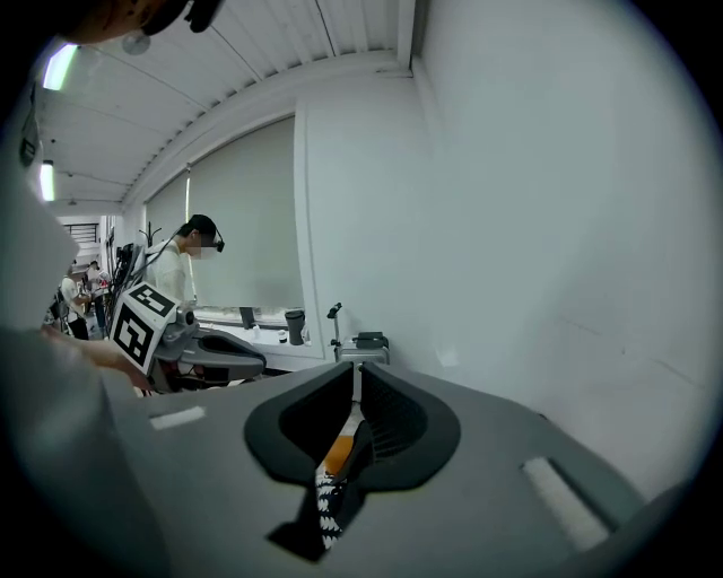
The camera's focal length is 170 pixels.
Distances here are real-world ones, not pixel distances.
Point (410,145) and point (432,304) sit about 1.193 m from each other.
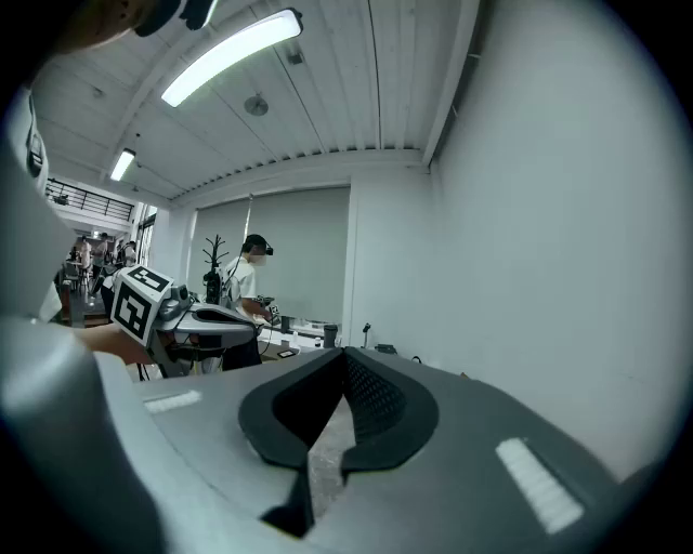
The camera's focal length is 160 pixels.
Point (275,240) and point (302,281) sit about 0.810 m from each other.
